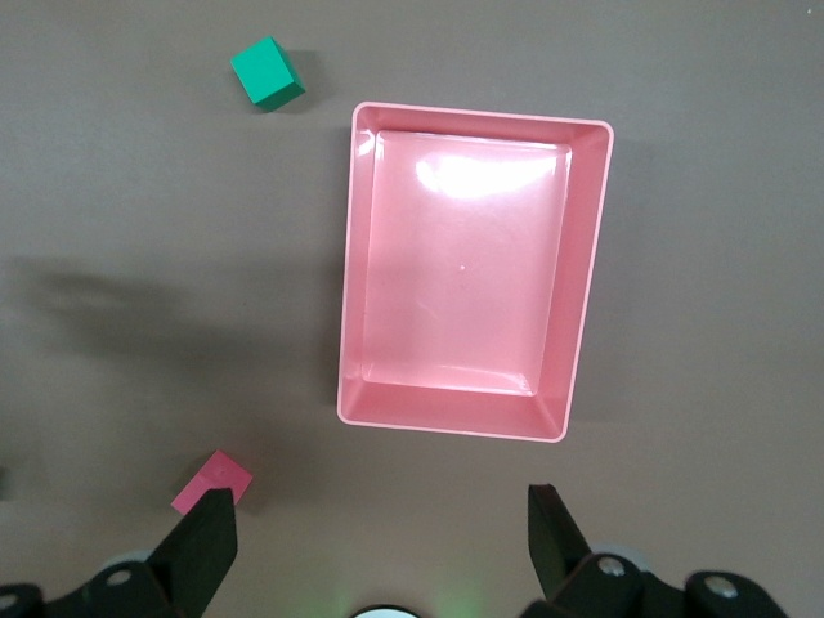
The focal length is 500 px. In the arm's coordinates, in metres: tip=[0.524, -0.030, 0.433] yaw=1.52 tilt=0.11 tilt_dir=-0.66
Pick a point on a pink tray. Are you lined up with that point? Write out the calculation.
Pink tray: pixel (477, 206)
Spot straight below the gripper: (426, 284)
Error right in the image ≈ 0.060 m
Error up in the image ≈ 0.090 m
Image right, in the arm's axes = (cos(yaw), sin(yaw)) = (cos(1.52), sin(1.52)) = (0.051, 0.999)
Image up, in the arm's axes = (-sin(yaw), cos(yaw)) = (-0.999, 0.051)
Move = error right · image right + error up · image up = 0.060 · (0.051, 0.999) + 0.090 · (-0.999, 0.051) = (-0.087, 0.065) m
Goal = tip + move = (0.524, -0.030) + (-0.087, 0.065) = (0.437, 0.035) m
Length of the move = √((-0.087)² + 0.065²) = 0.109 m
Lined up (within 0.02 m)? 0.109 ≥ 0.02, so no
